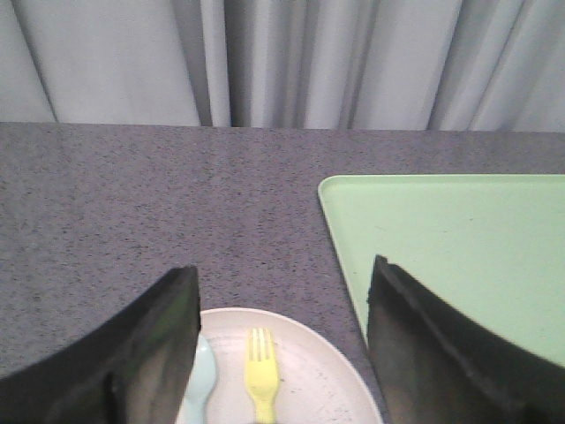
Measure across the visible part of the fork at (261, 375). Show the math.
Actual span ≈ 2.6 cm
Edge pixels: (244, 375), (278, 375)
Span in pixels = 278 - 244 = 34 px
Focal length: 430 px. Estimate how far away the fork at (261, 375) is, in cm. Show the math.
Distance = focal length · actual span / span in pixels = 430 · 2.6 / 34 = 32.9 cm
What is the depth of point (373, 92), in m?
0.65
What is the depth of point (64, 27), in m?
0.53
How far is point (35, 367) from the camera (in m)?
0.07
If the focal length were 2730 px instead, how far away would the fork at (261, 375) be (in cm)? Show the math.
Distance = focal length · actual span / span in pixels = 2730 · 2.6 / 34 = 208.8 cm
